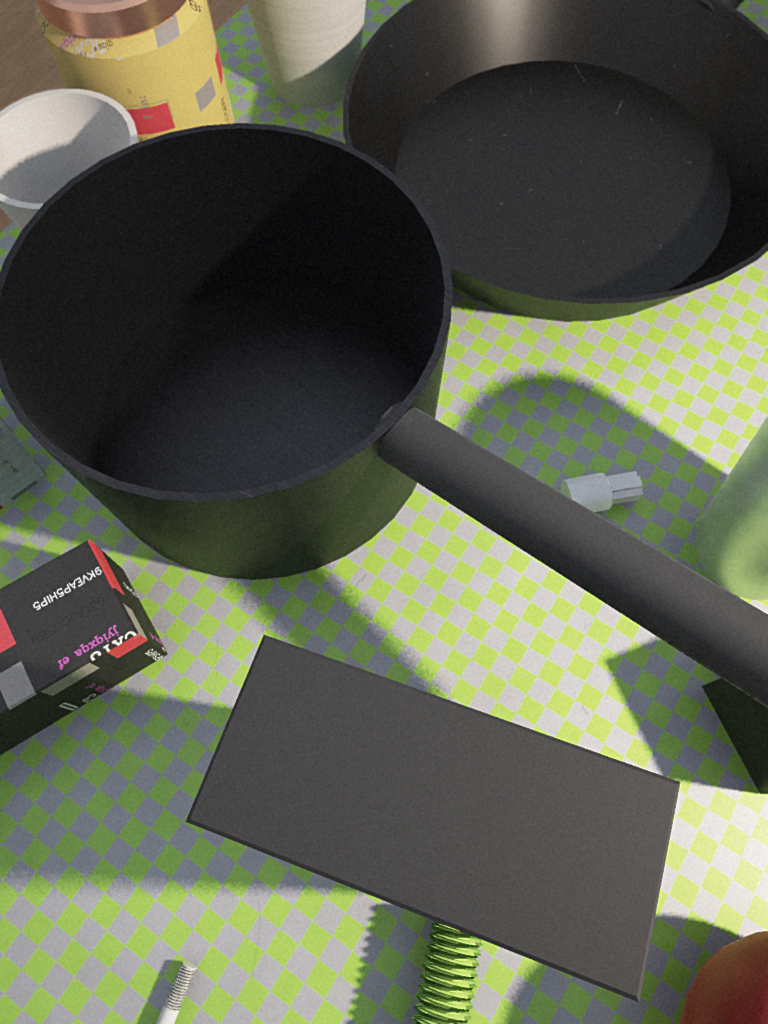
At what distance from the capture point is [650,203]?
0.401m

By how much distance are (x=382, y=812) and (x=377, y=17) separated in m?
0.497

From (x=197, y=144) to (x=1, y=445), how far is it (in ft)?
0.496

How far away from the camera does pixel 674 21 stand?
1.366 ft

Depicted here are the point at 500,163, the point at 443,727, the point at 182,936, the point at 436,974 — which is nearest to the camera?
the point at 443,727

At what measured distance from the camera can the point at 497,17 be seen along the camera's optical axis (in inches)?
16.86

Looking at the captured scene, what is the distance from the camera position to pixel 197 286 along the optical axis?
1.230ft

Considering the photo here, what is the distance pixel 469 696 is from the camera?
0.307 metres

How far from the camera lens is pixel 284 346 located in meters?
0.369

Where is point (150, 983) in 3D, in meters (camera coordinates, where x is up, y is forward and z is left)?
(-0.173, 0.269, 0.086)

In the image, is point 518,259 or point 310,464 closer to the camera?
point 310,464

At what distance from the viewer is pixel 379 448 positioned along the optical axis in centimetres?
25.3

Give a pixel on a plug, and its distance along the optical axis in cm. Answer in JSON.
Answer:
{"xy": [603, 490], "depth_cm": 32.6}

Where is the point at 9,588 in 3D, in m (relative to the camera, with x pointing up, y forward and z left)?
(-0.030, 0.284, 0.145)

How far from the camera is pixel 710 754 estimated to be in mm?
297

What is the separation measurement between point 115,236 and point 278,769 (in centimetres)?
26.7

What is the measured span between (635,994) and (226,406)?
0.292m

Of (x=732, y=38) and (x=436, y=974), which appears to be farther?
(x=732, y=38)

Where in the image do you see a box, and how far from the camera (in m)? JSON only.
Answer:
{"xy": [444, 812], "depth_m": 0.137}
